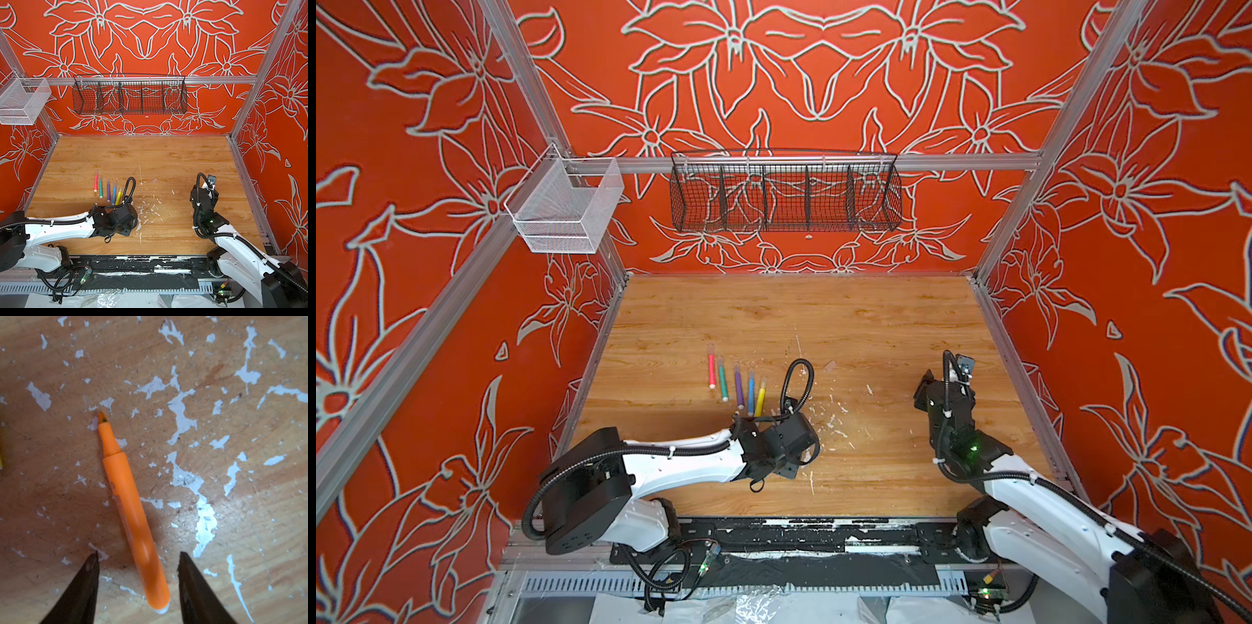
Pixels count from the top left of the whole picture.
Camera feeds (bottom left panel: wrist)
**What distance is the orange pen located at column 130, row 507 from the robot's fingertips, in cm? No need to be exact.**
I'd put it at 3 centimetres.

